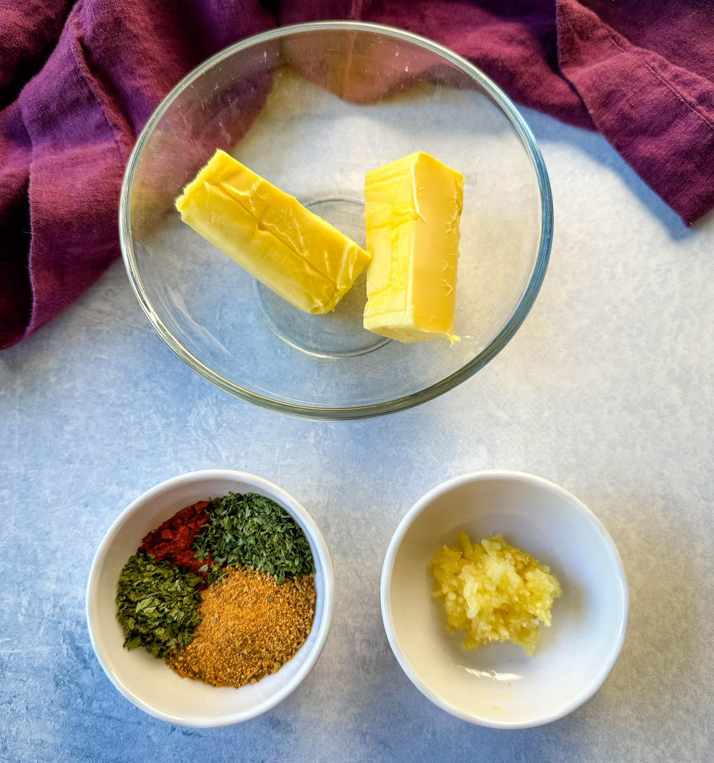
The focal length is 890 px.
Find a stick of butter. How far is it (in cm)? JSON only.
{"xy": [271, 235], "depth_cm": 37.7}
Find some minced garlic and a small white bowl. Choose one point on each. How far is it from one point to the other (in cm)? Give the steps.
Minced garlic: at (494, 592), depth ≈ 38.1 cm
Small white bowl: at (152, 671), depth ≈ 39.2 cm
Difference across the image ≈ 15.3 cm
Depth difference = 39.2 - 38.1 = 1.1 cm
Distance = √(difference across the image² + depth difference²) = √(15.3² + 1.1²) = 15.3 cm
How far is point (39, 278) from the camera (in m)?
0.410
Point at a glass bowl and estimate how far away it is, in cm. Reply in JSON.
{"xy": [323, 164], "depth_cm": 43.1}
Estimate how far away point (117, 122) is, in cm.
41.6
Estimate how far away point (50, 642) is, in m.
0.415
